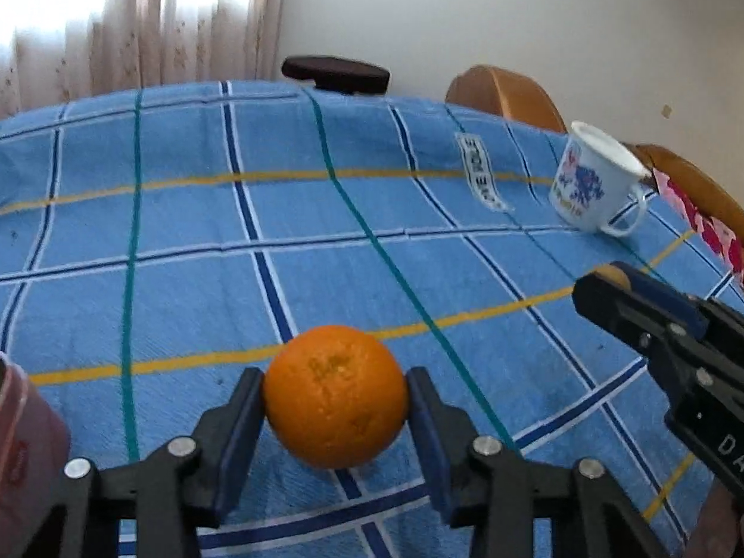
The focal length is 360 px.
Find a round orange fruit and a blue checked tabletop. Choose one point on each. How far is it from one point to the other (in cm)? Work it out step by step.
Round orange fruit: pixel (335, 395), depth ≈ 9.7 cm
Blue checked tabletop: pixel (202, 247), depth ≈ 21.2 cm
Difference across the image ≈ 9.7 cm
Depth difference = 21.2 − 9.7 = 11.5 cm
Distance = √(difference across the image² + depth difference²) = √(9.7² + 11.5²) = 15.0 cm
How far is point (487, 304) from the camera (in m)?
0.211
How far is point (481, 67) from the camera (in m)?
1.257
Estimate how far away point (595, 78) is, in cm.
173.3
